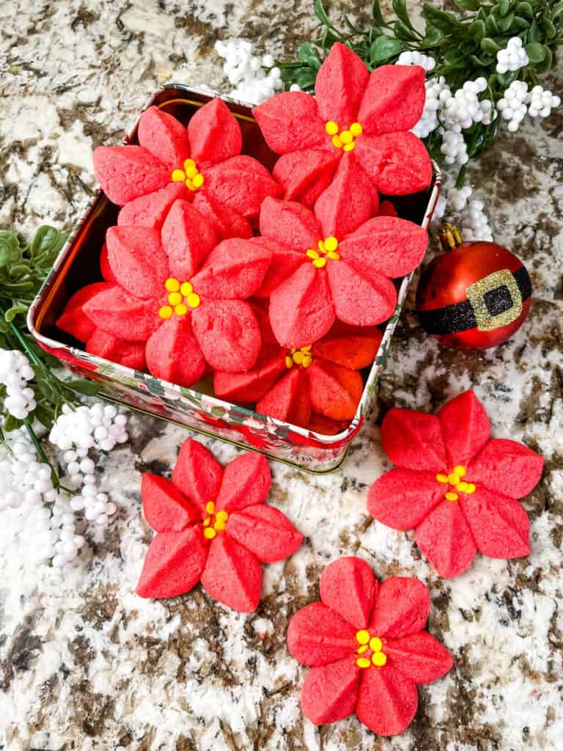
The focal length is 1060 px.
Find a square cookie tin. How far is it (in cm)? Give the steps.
Position in the image: (201, 394)
Edge pixels: (79, 225), (349, 441)
Size in the image = sqrt((349 - 79)**2 + (441 - 225)**2) = 346 px
True size ~ 16.3 cm
Distance from the camera = focal length * true size / size in the image = 1060 * 16.3 / 346 = 49.9 cm
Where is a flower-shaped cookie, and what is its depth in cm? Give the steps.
Position in the image: (182, 296)
Edge pixels: (107, 244), (259, 349)
Size in the image = sqrt((259 - 107)**2 + (349 - 244)**2) = 185 px
True size ~ 8.1 cm
Distance from the camera = focal length * true size / size in the image = 1060 * 8.1 / 185 = 46.4 cm
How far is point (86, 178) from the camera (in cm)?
59.7
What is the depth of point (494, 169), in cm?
60.8
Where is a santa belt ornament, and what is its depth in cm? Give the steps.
Position in the image: (482, 305)
Edge pixels: (426, 331), (531, 282)
Size in the image = sqrt((531 - 426)**2 + (331 - 282)**2) = 116 px
True size ~ 5.8 cm
Distance from the camera = focal length * true size / size in the image = 1060 * 5.8 / 116 = 53.0 cm
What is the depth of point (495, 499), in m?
0.543
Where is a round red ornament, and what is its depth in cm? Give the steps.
Position in the image: (472, 293)
Edge pixels: (442, 226), (499, 343)
Size in the image = sqrt((499 - 442)**2 + (343 - 226)**2) = 130 px
True size ~ 6.6 cm
Distance from the camera = focal length * true size / size in the image = 1060 * 6.6 / 130 = 53.8 cm
